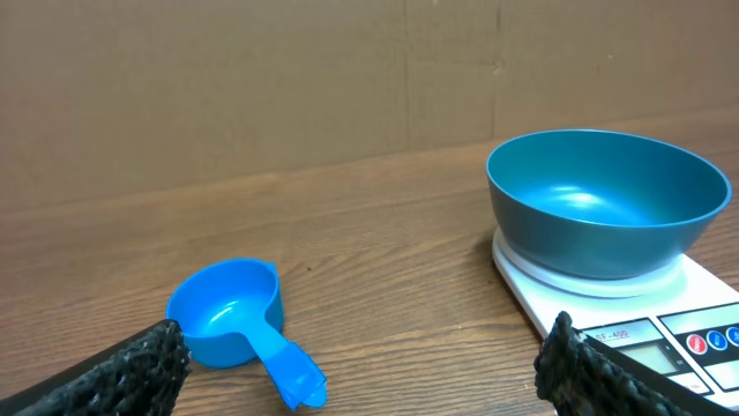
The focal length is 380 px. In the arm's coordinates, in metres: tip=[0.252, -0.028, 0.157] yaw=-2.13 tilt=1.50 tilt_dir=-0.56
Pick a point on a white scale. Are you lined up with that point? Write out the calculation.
White scale: pixel (663, 313)
Going straight down, the gripper lands: below the picture
Error right in the picture ≈ 0.202 m
Error up in the picture ≈ 0.129 m
Picture right, in the arm's axes = (cos(yaw), sin(yaw)) = (cos(-2.13), sin(-2.13)) = (-0.531, -0.848)
Picture up, in the arm's axes = (-sin(yaw), cos(yaw)) = (0.848, -0.531)
Move = error right * picture right + error up * picture up = 0.202 * (-0.531, -0.848) + 0.129 * (0.848, -0.531) = (0.002, -0.240) m
Target = tip + move = (0.252, -0.028) + (0.002, -0.240) = (0.254, -0.268) m
Length of the move = sqrt(0.002^2 + (-0.240)^2) = 0.240 m
Lined up (within 0.02 m)? 0.240 >= 0.02, so no
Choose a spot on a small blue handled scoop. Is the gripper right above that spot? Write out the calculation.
Small blue handled scoop: pixel (224, 306)
Going straight down, the gripper lands: below the picture
Error right in the picture ≈ -0.144 m
Error up in the picture ≈ 0.180 m
Picture right, in the arm's axes = (cos(yaw), sin(yaw)) = (cos(-2.13), sin(-2.13)) = (-0.531, -0.848)
Picture up, in the arm's axes = (-sin(yaw), cos(yaw)) = (0.848, -0.531)
Move = error right * picture right + error up * picture up = -0.144 * (-0.531, -0.848) + 0.180 * (0.848, -0.531) = (0.229, 0.027) m
Target = tip + move = (0.252, -0.028) + (0.229, 0.027) = (0.481, -0.001) m
Length of the move = sqrt(0.229^2 + 0.027^2) = 0.231 m
Lined up (within 0.02 m)? 0.231 >= 0.02, so no
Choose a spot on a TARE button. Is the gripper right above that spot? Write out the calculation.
TARE button: pixel (696, 342)
Going straight down, the gripper lands: below the picture
Error right in the picture ≈ 0.210 m
Error up in the picture ≈ 0.105 m
Picture right, in the arm's axes = (cos(yaw), sin(yaw)) = (cos(-2.13), sin(-2.13)) = (-0.531, -0.848)
Picture up, in the arm's axes = (-sin(yaw), cos(yaw)) = (0.848, -0.531)
Move = error right * picture right + error up * picture up = 0.210 * (-0.531, -0.848) + 0.105 * (0.848, -0.531) = (-0.022, -0.234) m
Target = tip + move = (0.252, -0.028) + (-0.022, -0.234) = (0.230, -0.262) m
Length of the move = sqrt((-0.022)^2 + (-0.234)^2) = 0.235 m
Lined up (within 0.02 m)? 0.235 >= 0.02, so no
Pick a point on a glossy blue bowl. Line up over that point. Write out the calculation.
Glossy blue bowl: pixel (609, 198)
Going straight down, the gripper lands: below the picture
Error right in the picture ≈ 0.219 m
Error up in the picture ≈ 0.247 m
Picture right, in the arm's axes = (cos(yaw), sin(yaw)) = (cos(-2.13), sin(-2.13)) = (-0.531, -0.848)
Picture up, in the arm's axes = (-sin(yaw), cos(yaw)) = (0.848, -0.531)
Move = error right * picture right + error up * picture up = 0.219 * (-0.531, -0.848) + 0.247 * (0.848, -0.531) = (0.093, -0.317) m
Target = tip + move = (0.252, -0.028) + (0.093, -0.317) = (0.345, -0.345) m
Length of the move = sqrt(0.093^2 + (-0.317)^2) = 0.330 m
Lined up to begin with (within 0.02 m)? 0.330 >= 0.02, so no
